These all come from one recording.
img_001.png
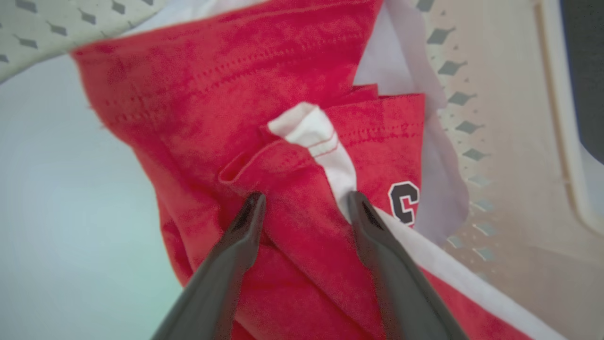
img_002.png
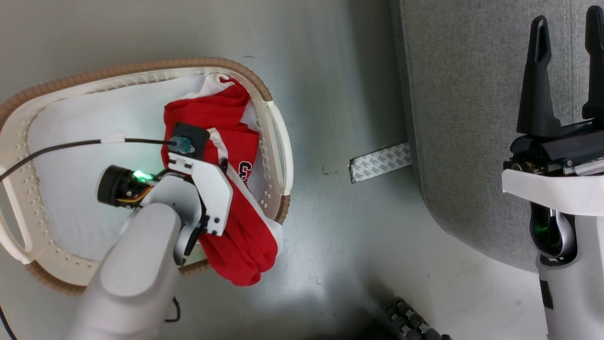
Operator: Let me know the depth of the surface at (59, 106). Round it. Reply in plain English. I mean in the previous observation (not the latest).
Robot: Estimated at 10 cm.
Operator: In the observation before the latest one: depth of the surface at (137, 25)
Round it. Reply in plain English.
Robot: Maybe 10 cm.
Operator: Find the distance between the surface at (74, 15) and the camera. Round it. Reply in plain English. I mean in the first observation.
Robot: Depth: 9 cm.
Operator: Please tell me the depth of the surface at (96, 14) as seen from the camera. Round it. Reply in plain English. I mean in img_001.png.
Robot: 10 cm or so.
